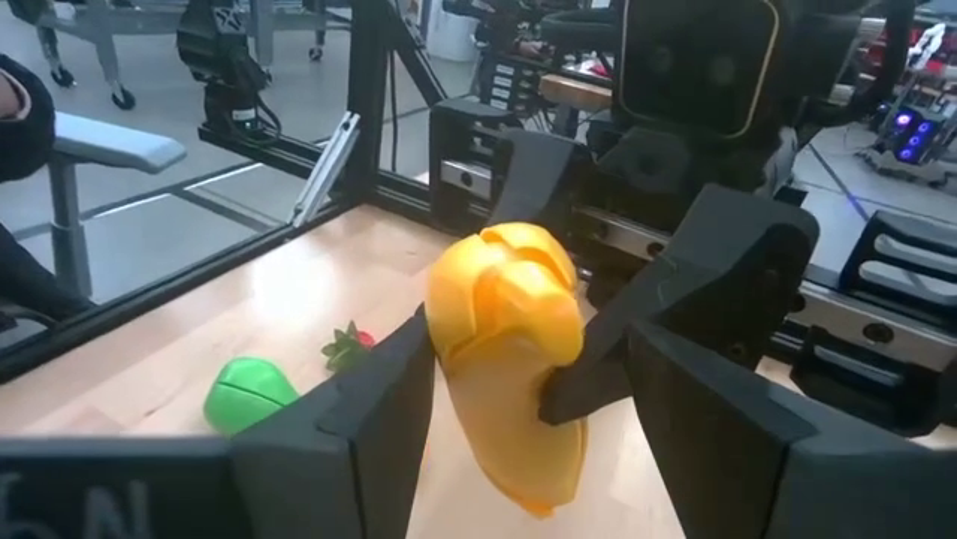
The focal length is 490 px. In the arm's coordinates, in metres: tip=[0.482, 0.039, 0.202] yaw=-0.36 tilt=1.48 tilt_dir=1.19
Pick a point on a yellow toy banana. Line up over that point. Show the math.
Yellow toy banana: pixel (506, 324)
Spot straight below the gripper: below the image
Offset right in the image ~ -0.010 m
Offset up in the image ~ -0.022 m, ignoring height (the point only appears above the landing spot because of the viewpoint)
Image right, in the arm's axes = (cos(yaw), sin(yaw)) = (cos(-0.36), sin(-0.36)) = (0.936, -0.352)
Image up, in the arm's axes = (-sin(yaw), cos(yaw)) = (0.352, 0.936)
Move = offset right * image right + offset up * image up = -0.010 * (0.936, -0.352) + (-0.022) * (0.352, 0.936) = (-0.017, -0.017) m
New position = tip + move = (0.482, 0.039) + (-0.017, -0.017) = (0.465, 0.022) m
Length of the move = sqrt((-0.017)**2 + (-0.017)**2) = 0.024 m
Lined up already (within 0.02 m)? 0.024 >= 0.02, so no
